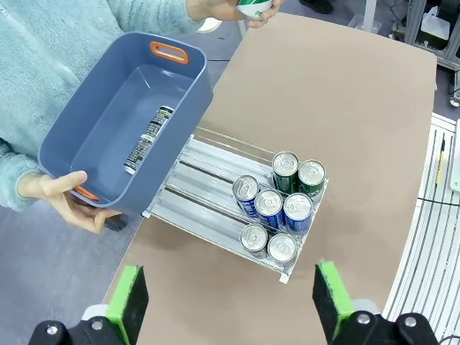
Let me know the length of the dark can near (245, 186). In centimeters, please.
7.1 centimeters
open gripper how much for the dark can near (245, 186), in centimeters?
4.1 centimeters
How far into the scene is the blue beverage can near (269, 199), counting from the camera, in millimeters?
573 millimeters
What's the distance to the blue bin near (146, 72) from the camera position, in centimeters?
58.5 centimeters
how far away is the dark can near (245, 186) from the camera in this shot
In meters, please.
0.594 meters
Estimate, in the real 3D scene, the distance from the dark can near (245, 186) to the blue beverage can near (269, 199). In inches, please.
2.1 inches
